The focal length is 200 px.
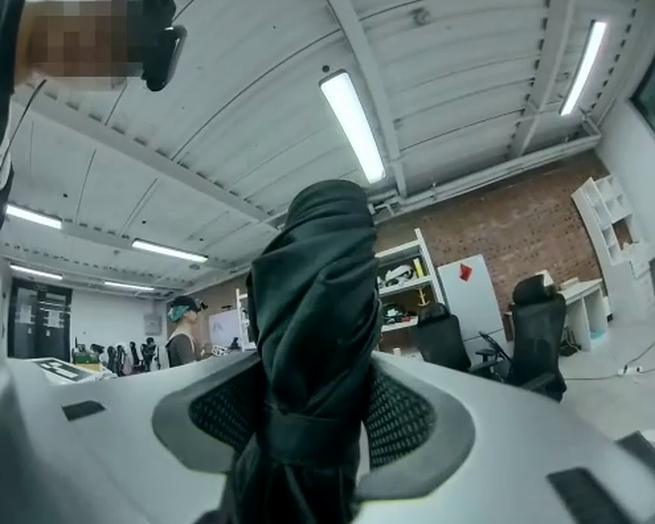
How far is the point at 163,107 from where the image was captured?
3.464 ft

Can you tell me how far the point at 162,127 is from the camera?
47.48 inches

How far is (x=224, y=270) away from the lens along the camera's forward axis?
4.303 meters

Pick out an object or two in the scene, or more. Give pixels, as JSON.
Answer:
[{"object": "umbrella", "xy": [312, 356]}]

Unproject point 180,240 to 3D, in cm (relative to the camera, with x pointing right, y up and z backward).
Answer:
(-253.7, 36.5, -296.2)

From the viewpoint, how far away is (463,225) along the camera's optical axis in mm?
2573

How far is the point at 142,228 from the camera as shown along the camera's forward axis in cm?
235.2

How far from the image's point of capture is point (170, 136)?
1322 millimetres

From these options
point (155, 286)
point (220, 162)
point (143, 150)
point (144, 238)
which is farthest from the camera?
point (155, 286)

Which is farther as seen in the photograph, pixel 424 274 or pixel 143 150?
pixel 424 274

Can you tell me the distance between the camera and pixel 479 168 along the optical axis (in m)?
2.651

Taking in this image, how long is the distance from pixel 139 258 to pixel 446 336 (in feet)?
17.402

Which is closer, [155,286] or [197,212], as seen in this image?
[197,212]

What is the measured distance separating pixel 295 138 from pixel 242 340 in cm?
312.4

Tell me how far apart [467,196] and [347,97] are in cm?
247.4

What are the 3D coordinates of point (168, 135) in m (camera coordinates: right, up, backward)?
(-1.418, 1.136, -1.304)

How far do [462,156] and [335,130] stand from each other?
1.946 m

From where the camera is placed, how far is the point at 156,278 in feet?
13.987
